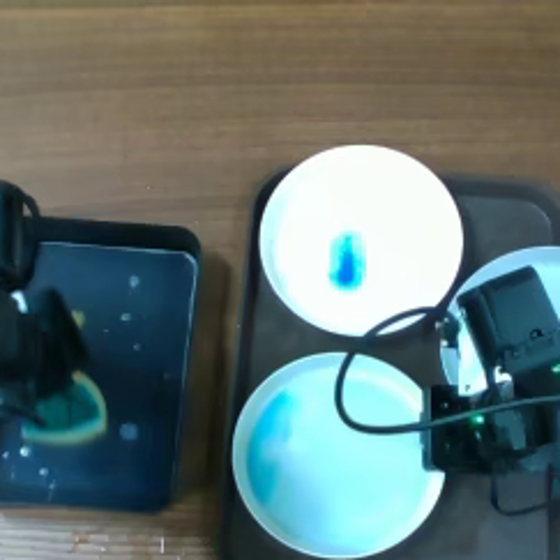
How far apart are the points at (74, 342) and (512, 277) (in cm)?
31.5
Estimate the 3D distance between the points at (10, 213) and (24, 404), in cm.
15.5
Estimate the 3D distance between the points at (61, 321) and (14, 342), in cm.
12.9
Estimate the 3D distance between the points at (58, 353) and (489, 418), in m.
0.319
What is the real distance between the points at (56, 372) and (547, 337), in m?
0.349
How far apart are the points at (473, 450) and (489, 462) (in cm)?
1.6
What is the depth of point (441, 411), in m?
0.815
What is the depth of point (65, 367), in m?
0.766
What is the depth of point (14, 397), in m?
0.766
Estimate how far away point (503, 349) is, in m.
0.730
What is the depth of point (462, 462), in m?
0.813
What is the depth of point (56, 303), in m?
0.770
